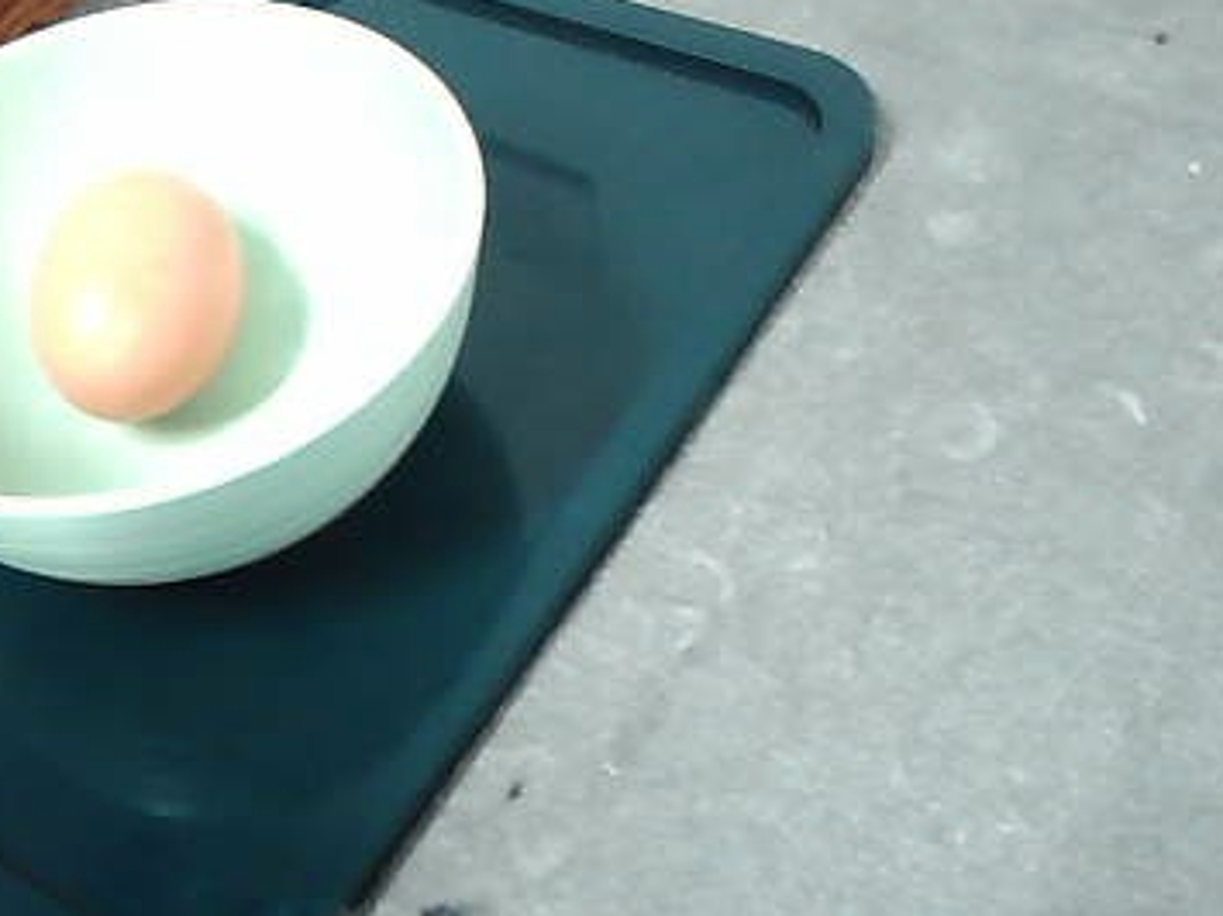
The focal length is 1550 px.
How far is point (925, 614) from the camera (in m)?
0.291
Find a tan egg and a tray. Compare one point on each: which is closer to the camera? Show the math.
Tan egg: at (136, 297), depth: about 30.9 cm
Tray: at (639, 218), depth: about 35.2 cm
Depths: 30.9 < 35.2
Answer: tan egg
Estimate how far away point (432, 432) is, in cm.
32.8
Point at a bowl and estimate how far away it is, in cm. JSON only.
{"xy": [311, 163], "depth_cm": 33.0}
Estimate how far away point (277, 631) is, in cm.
30.6
